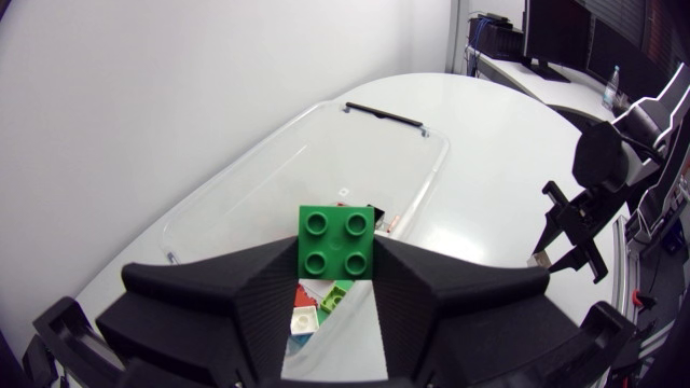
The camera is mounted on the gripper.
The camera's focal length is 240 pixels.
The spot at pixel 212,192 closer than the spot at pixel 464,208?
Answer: yep
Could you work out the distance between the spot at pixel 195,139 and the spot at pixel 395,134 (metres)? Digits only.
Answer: 0.405
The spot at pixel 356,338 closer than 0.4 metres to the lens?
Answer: yep
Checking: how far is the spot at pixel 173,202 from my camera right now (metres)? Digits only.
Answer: 0.463
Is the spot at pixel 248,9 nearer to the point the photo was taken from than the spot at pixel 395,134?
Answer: nope
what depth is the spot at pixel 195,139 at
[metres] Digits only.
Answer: 0.455
